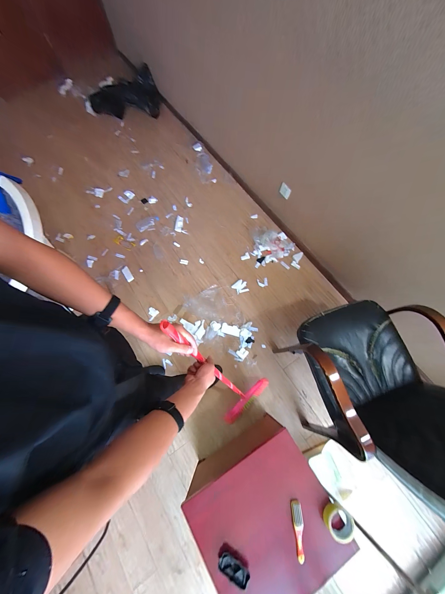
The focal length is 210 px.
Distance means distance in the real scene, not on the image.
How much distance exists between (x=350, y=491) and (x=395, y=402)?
0.600 meters

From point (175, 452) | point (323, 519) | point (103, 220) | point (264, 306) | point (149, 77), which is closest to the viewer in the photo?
point (323, 519)

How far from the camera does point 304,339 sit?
1008 millimetres

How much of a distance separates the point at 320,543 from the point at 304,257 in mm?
1488

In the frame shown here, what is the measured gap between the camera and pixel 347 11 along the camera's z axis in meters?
0.770

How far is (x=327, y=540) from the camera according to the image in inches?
27.32

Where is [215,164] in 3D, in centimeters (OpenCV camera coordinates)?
(-5.1, -115.8, 189.4)

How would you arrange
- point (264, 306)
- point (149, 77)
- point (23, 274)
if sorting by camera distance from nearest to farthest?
point (23, 274), point (264, 306), point (149, 77)

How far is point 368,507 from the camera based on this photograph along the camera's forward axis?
3.341ft

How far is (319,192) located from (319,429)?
1.460m

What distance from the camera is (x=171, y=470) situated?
119.9 centimetres

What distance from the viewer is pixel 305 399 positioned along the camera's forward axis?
1260 mm

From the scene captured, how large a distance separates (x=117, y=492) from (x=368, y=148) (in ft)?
5.489

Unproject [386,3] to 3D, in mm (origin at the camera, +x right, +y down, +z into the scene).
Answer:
(519, -920, 679)

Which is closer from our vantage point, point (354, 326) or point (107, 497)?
point (107, 497)

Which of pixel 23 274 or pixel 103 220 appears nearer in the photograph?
pixel 23 274

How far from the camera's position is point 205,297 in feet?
4.965

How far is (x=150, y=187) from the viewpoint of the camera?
1.867m

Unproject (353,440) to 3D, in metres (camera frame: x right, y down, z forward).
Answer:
(0.544, 0.594, 0.837)

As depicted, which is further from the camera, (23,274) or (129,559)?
(129,559)

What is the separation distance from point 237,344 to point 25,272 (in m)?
1.187

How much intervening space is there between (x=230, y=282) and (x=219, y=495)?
46.04 inches

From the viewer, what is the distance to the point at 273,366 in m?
1.343
